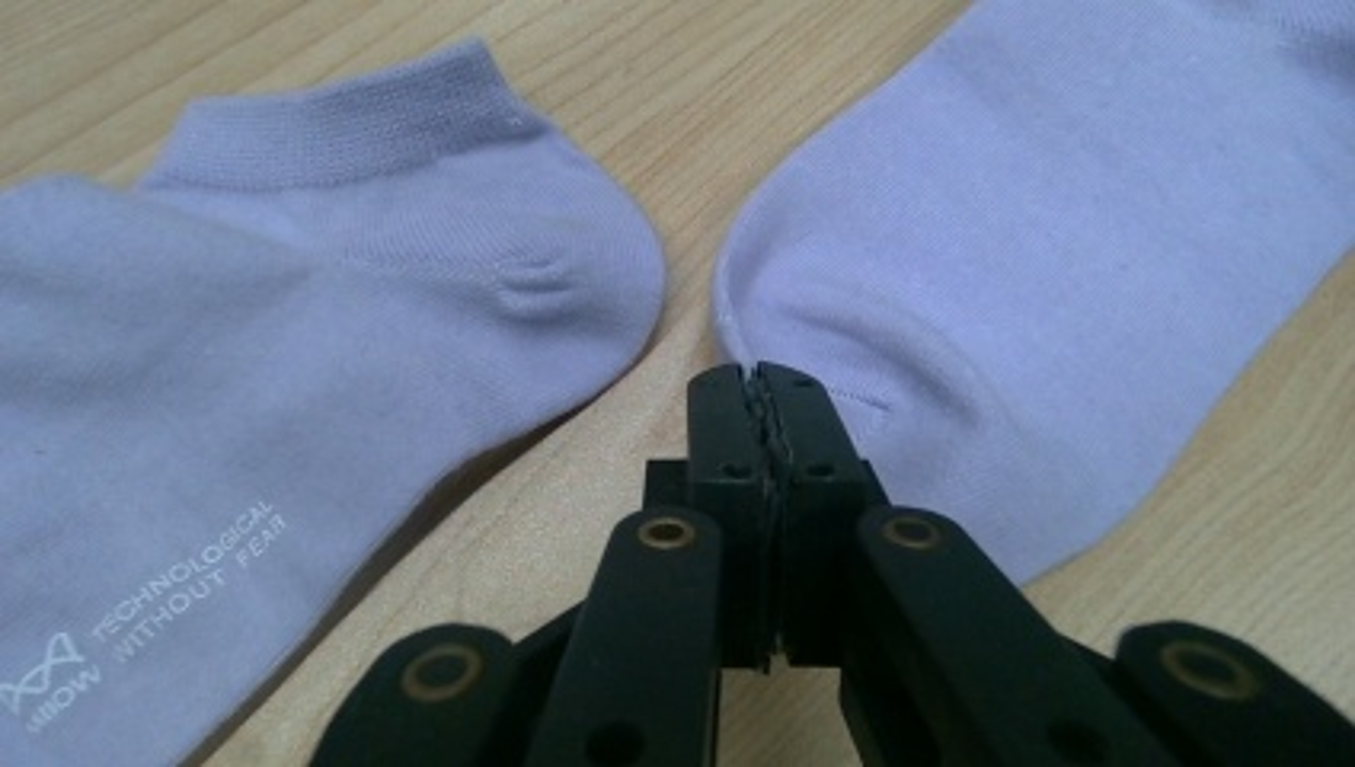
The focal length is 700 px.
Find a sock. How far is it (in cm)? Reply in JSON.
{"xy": [1027, 254], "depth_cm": 11.2}
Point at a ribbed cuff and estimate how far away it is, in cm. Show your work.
Pixel: (346, 132)
Edge pixels: (151, 168), (510, 88)
Size in the image = sqrt((510 - 151)^2 + (168 - 88)^2) = 368 px
Real size: about 6.6 cm
Depth = focal length * real size / size in the image = 700 * 6.6 / 368 = 12.6 cm
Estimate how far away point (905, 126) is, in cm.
12.1
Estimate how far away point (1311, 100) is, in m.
0.13
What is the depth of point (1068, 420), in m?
0.10
